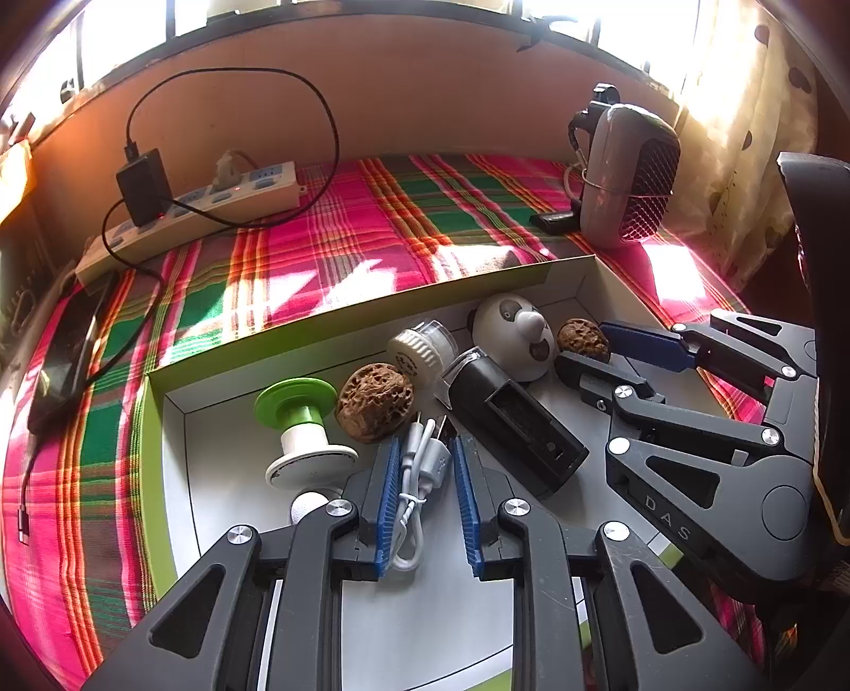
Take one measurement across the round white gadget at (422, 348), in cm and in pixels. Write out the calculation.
Actual size ≈ 2.3 cm
Endpoints: (404, 329), (442, 370)
Size in the image = √((442 - 404)² + (370 - 329)²) = 56 px
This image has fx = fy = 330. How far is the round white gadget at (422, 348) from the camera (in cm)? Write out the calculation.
Depth = focal length × actual size / size in the image = 330 × 2.3 / 56 = 13.6 cm
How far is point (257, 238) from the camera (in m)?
0.22
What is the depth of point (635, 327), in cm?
13.8
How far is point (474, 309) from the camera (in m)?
0.16
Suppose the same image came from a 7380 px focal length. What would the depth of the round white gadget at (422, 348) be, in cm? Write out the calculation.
Depth = focal length × actual size / size in the image = 7380 × 2.3 / 56 = 303.1 cm
